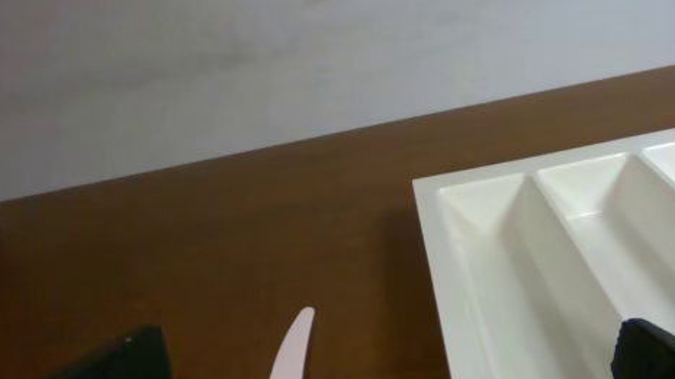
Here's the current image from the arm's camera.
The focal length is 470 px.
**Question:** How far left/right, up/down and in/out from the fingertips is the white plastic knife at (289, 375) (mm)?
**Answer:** left by 67 mm, down by 175 mm, forward by 146 mm

